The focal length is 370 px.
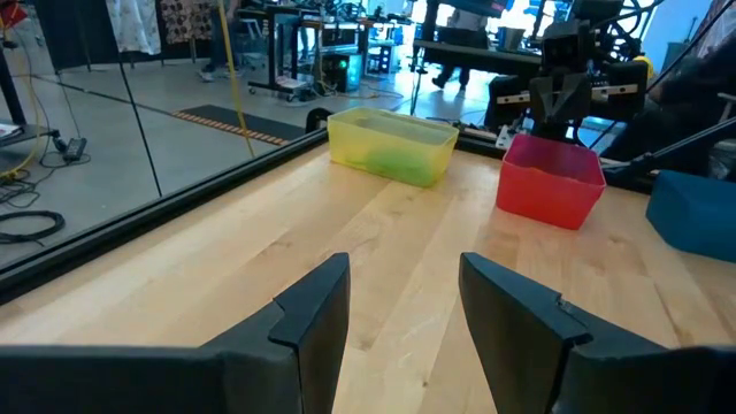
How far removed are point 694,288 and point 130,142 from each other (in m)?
2.92

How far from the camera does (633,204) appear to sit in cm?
54.2

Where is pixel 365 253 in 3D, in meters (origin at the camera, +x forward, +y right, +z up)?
(0.368, -0.006, -0.042)

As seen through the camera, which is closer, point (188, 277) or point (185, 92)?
point (188, 277)

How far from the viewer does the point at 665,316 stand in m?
0.33

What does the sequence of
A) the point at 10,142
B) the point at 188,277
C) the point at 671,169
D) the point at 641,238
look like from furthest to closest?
1. the point at 10,142
2. the point at 671,169
3. the point at 641,238
4. the point at 188,277

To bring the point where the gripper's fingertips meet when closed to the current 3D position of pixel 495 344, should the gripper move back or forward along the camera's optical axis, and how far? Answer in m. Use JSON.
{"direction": "back", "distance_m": 0.026}

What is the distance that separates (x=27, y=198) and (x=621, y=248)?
2350 mm

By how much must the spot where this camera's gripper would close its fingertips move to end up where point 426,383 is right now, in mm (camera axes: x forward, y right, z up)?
(137, 26, -96)

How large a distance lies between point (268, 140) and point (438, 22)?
5.603 feet

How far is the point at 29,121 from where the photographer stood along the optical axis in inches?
92.81

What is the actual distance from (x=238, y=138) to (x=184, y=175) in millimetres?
706

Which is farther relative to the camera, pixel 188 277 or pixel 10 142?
pixel 10 142

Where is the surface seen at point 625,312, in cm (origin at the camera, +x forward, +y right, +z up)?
(32.9, 22.6, -9.0)

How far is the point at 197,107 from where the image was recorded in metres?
3.25

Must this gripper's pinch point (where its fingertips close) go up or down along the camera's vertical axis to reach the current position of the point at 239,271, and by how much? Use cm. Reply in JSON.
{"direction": "down", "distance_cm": 3.4}

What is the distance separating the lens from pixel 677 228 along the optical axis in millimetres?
463

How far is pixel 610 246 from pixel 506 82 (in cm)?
25.5

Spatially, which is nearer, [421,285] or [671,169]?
[421,285]

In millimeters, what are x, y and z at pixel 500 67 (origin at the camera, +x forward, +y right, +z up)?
(1290, 451, 499)

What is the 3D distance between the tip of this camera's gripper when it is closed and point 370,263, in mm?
246

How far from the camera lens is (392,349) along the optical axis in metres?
0.27

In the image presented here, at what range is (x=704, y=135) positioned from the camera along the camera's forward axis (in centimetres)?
61.6

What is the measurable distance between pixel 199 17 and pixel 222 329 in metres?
4.68

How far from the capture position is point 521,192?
47.7cm

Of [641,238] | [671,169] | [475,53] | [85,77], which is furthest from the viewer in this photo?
[85,77]

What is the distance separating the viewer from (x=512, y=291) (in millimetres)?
79
